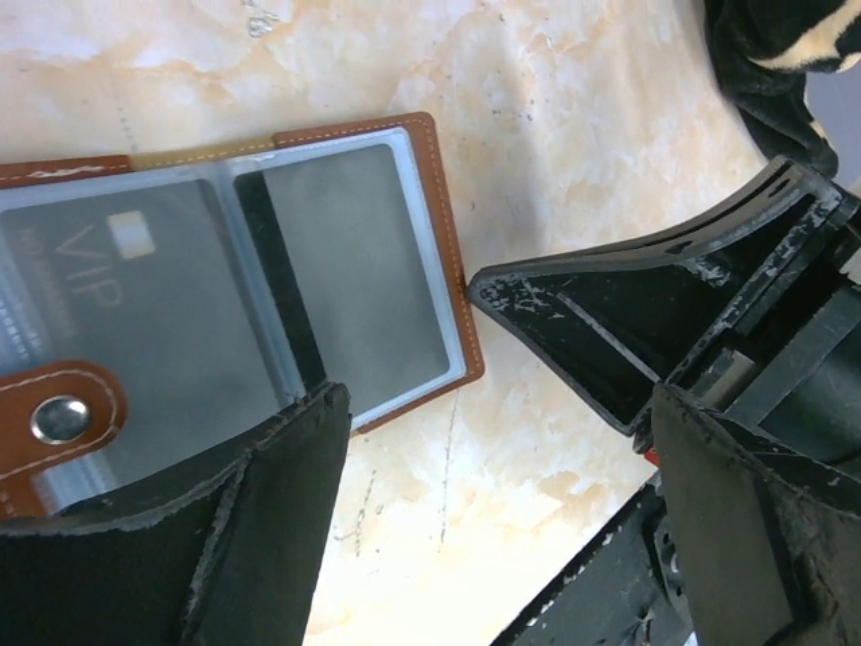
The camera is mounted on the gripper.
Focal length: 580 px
Need depth of the dark grey VIP card at (x=123, y=259) from the camera.
a) 6.9 centimeters
b) 14.7 centimeters
b
whats the distance to the card holder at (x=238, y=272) from the gripper fingers
a) 8.5 centimeters
b) 6.0 centimeters
a
Quick one: lateral offset from the jaws to the dark grey VIP card at (x=123, y=259)?
a) 9.6 centimeters to the right
b) 9.6 centimeters to the left
b
